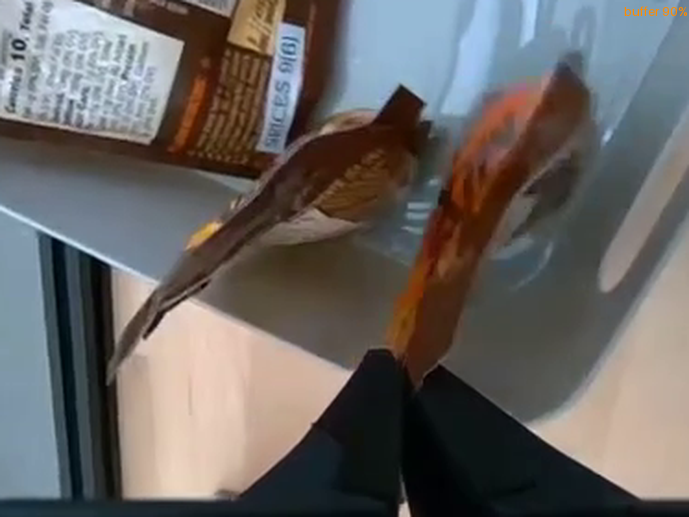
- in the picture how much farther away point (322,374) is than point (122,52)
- 67 millimeters
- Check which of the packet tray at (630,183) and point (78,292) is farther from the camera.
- Point (78,292)
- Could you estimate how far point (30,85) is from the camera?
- 166 millimeters
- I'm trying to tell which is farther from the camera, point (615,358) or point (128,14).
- Point (615,358)
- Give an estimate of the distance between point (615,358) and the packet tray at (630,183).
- 62 millimeters
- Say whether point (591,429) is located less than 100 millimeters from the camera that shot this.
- No
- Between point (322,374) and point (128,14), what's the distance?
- 143 millimeters
